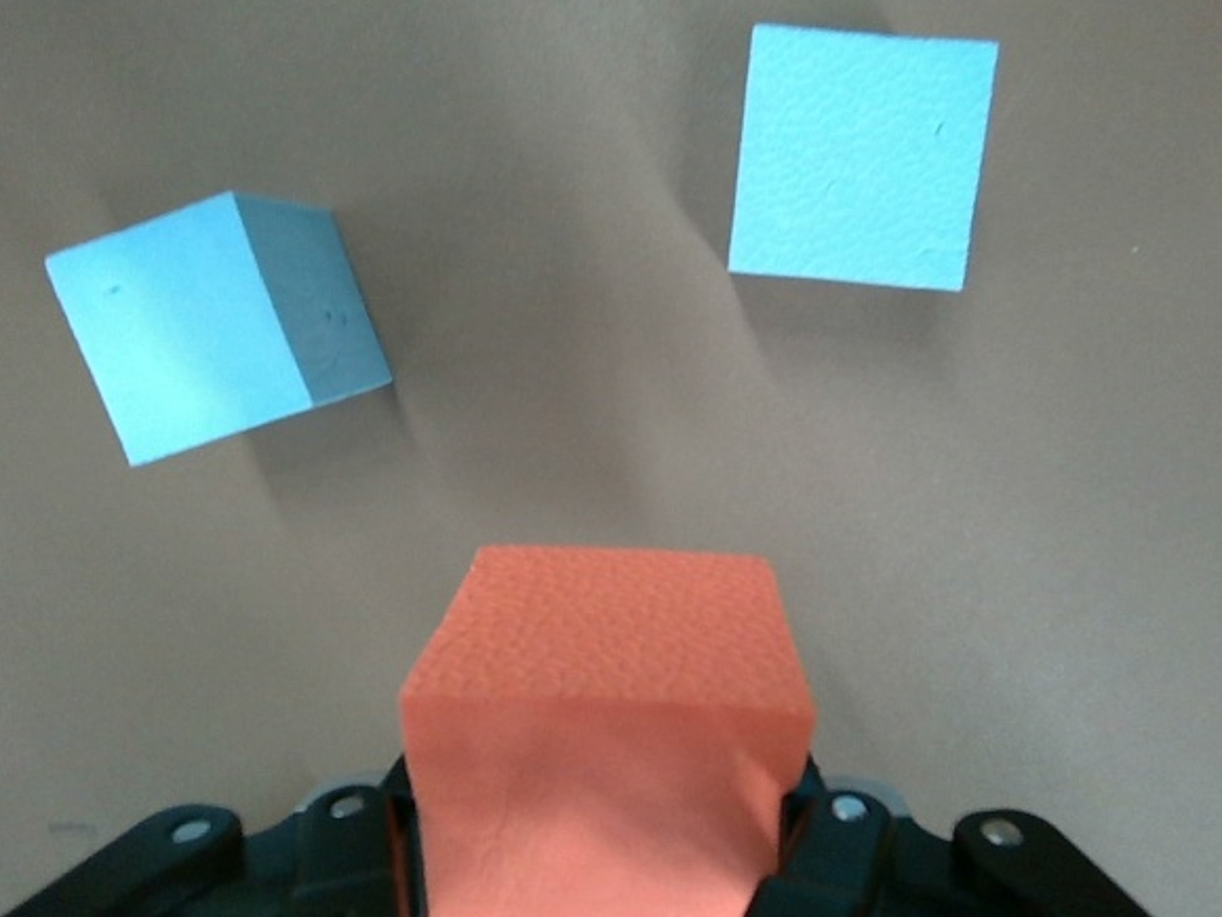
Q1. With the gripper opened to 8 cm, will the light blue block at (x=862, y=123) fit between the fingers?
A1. yes

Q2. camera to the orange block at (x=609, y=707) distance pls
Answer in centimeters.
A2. approx. 11.4 cm

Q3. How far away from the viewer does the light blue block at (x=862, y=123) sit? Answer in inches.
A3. approx. 7.9 in

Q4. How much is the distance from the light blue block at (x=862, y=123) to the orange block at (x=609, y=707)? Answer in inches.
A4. approx. 6.1 in

